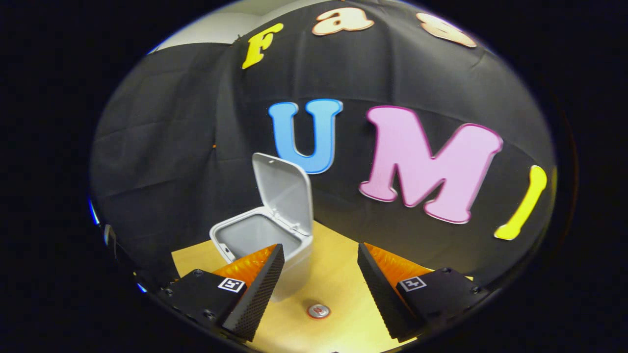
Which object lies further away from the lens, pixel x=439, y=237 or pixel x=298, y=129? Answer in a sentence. Pixel x=298, y=129 is further.
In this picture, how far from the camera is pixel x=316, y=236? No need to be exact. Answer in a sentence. I'd say 27 in.
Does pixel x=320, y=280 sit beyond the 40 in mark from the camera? nope
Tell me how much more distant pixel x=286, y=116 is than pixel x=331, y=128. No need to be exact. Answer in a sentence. It's 3 in farther away.
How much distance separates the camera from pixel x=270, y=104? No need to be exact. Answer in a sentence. It's about 21 in away.
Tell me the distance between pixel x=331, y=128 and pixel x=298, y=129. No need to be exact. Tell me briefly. Best guess: 6 in.
